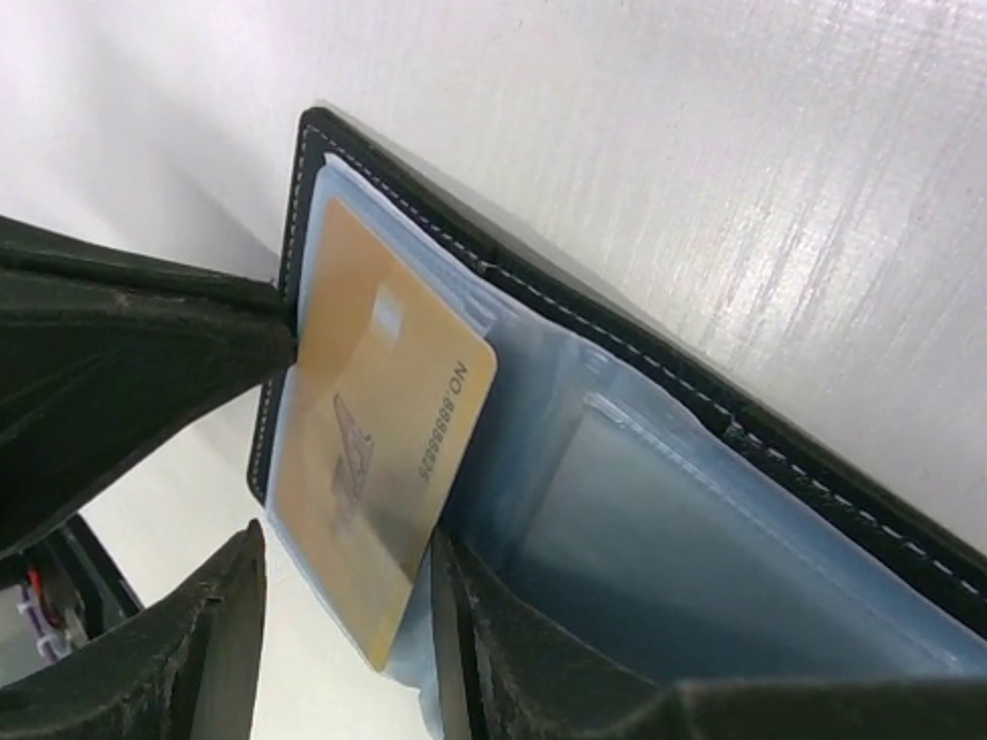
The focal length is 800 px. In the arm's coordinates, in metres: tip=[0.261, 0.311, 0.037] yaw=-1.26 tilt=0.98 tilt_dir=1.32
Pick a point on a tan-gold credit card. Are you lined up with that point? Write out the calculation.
Tan-gold credit card: at (395, 373)
Spot straight below the gripper: (392, 529)
Offset right in the image ≈ -0.001 m
Offset up in the image ≈ 0.032 m
Image right, in the arm's axes = (cos(yaw), sin(yaw)) = (cos(-1.26), sin(-1.26)) = (0.306, -0.952)
Image up, in the arm's axes = (-sin(yaw), cos(yaw)) = (0.952, 0.306)
Move = offset right · image right + offset up · image up = -0.001 · (0.306, -0.952) + 0.032 · (0.952, 0.306) = (0.030, 0.011) m
Goal = tip + move = (0.261, 0.311) + (0.030, 0.011) = (0.291, 0.322) m
Distance to move = √(0.030² + 0.011²) = 0.032 m
Lined up (within 0.02 m)? 0.032 ≥ 0.02, so no
